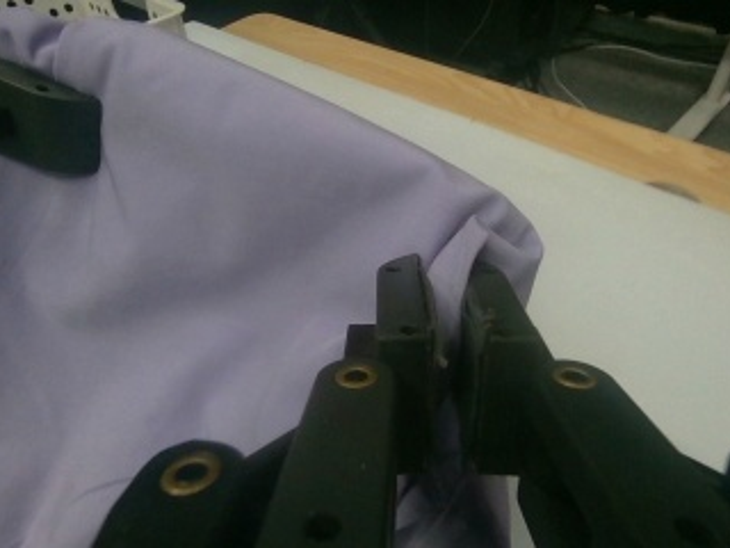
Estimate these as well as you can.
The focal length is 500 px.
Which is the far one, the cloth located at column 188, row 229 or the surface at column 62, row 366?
the surface at column 62, row 366
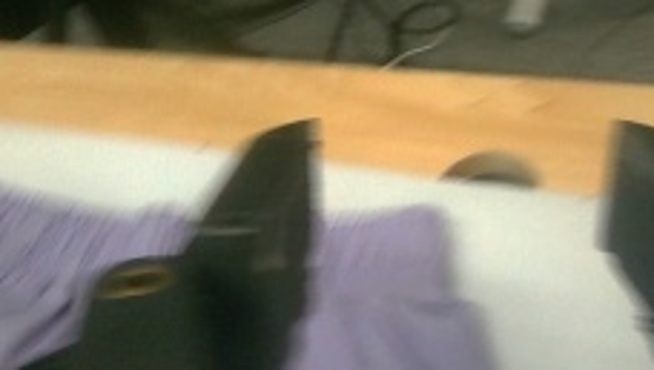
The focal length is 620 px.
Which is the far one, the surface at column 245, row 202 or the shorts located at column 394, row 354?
the shorts located at column 394, row 354
